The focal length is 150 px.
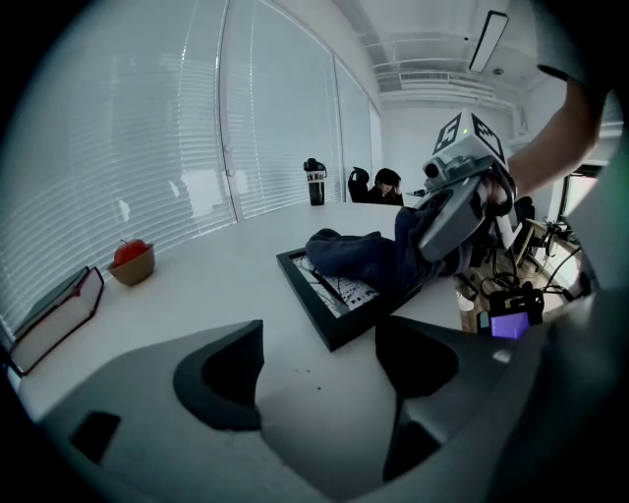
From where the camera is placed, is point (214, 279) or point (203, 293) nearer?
point (203, 293)

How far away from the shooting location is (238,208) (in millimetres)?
573

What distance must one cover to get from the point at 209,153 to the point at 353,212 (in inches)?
23.05

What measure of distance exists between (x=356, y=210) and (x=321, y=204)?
0.241m

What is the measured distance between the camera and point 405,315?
4.63 inches

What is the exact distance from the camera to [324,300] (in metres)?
0.136

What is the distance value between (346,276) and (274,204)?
679 mm

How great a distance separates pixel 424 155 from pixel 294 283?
315.9 centimetres

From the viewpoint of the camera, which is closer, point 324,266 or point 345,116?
point 324,266

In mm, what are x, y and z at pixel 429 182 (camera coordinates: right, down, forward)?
(147, -87, 155)

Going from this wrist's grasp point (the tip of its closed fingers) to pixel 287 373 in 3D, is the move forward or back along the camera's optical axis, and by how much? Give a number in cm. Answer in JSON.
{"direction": "back", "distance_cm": 2.6}

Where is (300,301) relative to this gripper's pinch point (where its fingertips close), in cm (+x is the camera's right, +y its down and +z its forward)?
(-2.4, 0.0, 3.6)

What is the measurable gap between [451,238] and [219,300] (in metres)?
0.248

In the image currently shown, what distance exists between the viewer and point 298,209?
66.6 cm

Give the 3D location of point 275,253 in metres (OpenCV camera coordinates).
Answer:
(-0.074, 0.008, 0.263)

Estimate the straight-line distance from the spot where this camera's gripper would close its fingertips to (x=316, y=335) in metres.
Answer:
0.019

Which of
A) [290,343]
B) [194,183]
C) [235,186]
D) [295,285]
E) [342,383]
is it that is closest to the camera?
[342,383]

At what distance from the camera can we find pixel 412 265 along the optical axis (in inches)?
4.14

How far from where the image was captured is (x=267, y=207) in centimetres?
70.4

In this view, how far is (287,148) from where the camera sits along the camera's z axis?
0.721 metres

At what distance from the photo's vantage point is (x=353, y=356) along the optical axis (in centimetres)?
9.2

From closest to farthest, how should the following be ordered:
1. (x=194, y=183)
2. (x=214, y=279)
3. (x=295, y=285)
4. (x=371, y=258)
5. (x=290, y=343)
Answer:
(x=290, y=343), (x=371, y=258), (x=295, y=285), (x=214, y=279), (x=194, y=183)

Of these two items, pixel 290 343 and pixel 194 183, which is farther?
pixel 194 183

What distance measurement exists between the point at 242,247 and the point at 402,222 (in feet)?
1.009

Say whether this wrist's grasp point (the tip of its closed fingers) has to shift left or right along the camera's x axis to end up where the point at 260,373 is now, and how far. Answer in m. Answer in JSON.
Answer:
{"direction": "left", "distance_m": 0.047}

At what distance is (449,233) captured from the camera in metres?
0.098

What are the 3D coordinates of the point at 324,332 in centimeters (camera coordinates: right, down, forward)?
(0.6, 6.2, 10.2)
